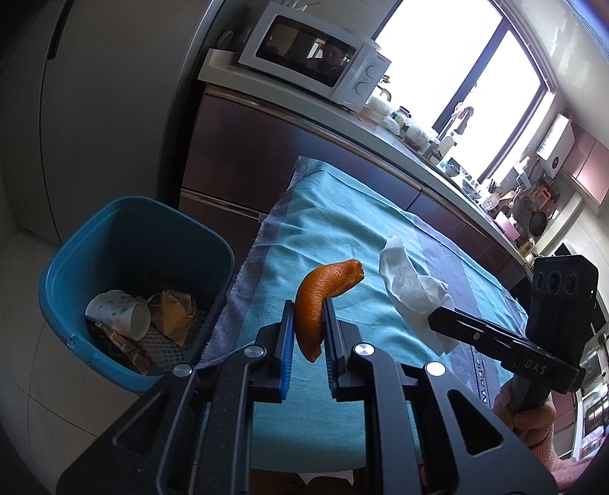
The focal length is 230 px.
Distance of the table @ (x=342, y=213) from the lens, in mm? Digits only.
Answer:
320
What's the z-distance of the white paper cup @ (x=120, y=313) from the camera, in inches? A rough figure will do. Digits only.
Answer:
8
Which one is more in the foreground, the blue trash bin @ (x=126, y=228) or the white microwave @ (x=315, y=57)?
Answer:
blue trash bin
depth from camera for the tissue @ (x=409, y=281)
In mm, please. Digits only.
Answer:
149
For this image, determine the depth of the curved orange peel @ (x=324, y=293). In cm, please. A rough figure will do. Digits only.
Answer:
12
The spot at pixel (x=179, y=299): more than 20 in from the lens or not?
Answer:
no
